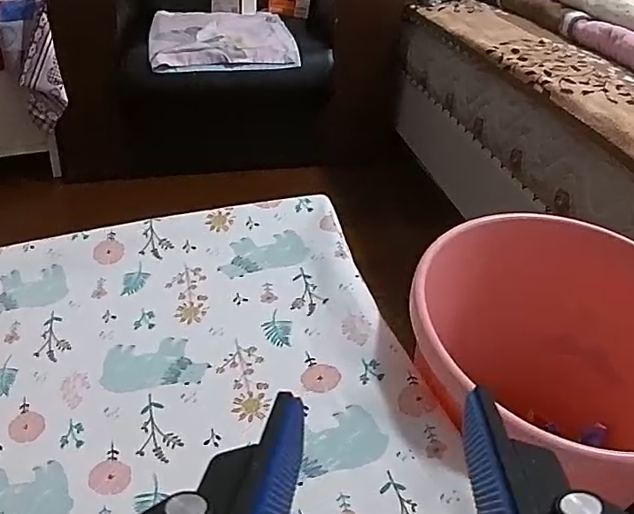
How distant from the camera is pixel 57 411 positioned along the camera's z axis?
0.272m

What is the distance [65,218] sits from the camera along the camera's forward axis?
128.0cm

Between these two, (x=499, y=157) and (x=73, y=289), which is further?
(x=499, y=157)

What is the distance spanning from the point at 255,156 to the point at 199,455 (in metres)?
1.234

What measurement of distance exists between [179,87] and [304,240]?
97.1 cm

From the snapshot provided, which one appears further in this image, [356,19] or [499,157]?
[356,19]

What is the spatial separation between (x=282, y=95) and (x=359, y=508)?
3.962ft

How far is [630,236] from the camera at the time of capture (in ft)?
2.177

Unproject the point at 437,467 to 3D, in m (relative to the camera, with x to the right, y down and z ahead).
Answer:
(0.058, 0.105, 0.251)

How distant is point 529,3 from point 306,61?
58.6 centimetres

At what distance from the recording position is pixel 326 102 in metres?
1.382

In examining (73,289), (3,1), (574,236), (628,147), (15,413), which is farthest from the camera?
(3,1)

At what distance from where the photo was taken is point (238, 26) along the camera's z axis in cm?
134.8

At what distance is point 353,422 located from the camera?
0.914 feet

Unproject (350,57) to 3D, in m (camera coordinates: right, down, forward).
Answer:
(0.077, -0.511, 1.329)

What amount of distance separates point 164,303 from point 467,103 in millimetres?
925

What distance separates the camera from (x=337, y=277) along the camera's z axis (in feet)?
1.203

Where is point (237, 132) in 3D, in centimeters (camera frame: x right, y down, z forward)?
(-20.8, -32.1, 137.6)

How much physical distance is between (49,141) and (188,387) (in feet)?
4.364

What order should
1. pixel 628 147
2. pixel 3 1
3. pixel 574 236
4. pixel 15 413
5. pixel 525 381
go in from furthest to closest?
pixel 3 1, pixel 628 147, pixel 525 381, pixel 574 236, pixel 15 413

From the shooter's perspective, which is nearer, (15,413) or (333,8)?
(15,413)

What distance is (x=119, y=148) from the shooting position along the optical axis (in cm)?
134.8

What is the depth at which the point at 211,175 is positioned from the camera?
4.731ft
